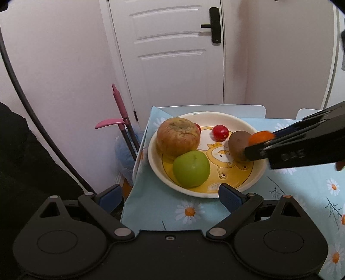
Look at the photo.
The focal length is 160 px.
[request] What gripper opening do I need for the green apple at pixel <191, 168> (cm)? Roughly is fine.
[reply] 5 centimetres.
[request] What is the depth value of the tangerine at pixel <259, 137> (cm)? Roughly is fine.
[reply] 17 centimetres.
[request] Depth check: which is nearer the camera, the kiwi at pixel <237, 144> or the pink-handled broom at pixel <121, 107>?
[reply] The kiwi.
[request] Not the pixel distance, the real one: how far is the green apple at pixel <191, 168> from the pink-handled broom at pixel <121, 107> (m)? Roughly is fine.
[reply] 0.35 metres.
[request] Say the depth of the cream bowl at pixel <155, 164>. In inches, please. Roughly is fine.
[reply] 10 inches.
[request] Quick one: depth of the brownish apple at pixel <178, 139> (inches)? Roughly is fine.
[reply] 9 inches.
